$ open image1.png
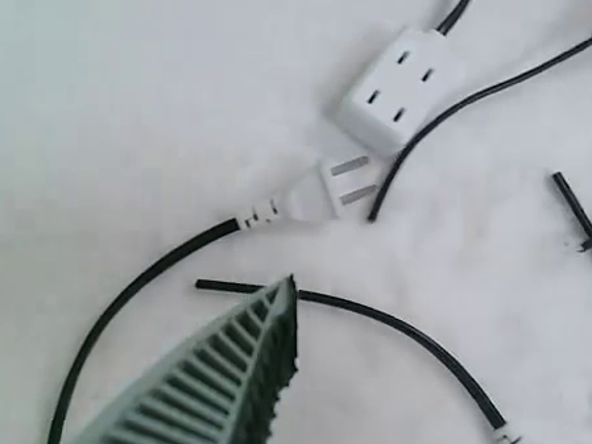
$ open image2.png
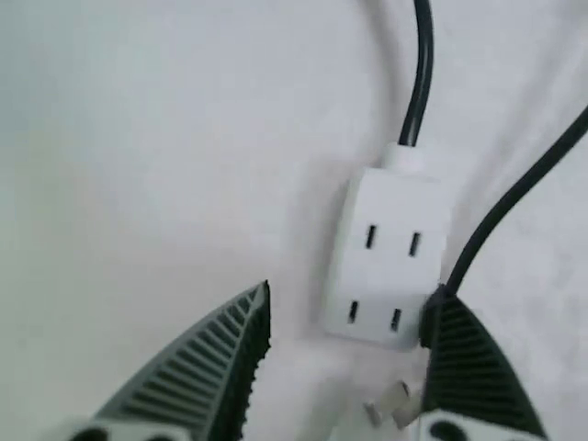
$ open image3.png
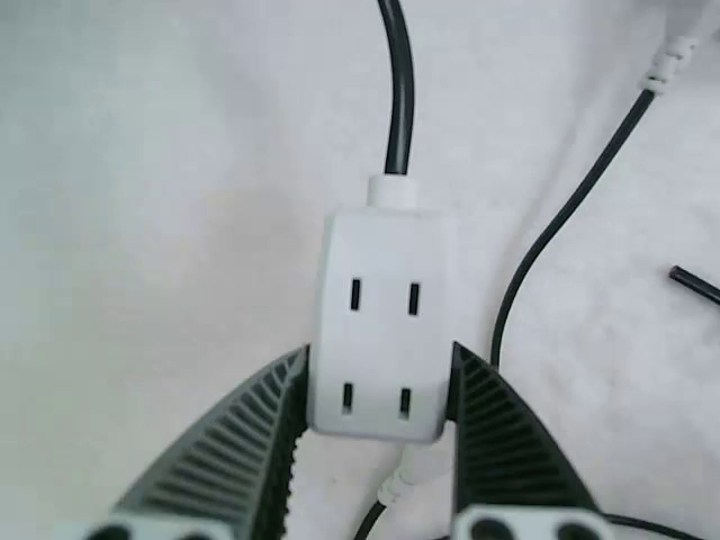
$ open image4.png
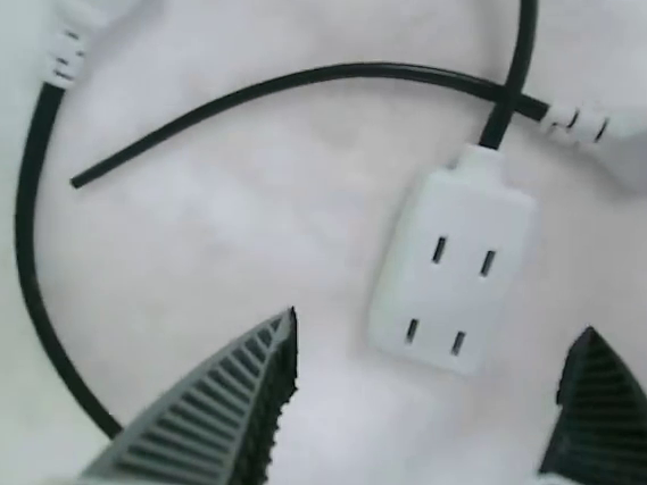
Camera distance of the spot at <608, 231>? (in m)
0.139 metres
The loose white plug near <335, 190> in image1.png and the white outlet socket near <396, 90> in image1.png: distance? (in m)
0.048 metres
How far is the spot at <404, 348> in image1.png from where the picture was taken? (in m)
0.224 metres
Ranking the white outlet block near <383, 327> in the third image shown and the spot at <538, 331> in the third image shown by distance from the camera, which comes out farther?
the spot at <538, 331> in the third image shown
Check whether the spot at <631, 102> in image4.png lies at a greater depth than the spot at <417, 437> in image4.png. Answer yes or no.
no
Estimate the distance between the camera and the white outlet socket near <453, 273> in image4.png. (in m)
0.142 metres
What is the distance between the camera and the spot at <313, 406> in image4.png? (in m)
0.159 metres
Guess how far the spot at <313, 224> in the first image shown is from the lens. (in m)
0.230 metres
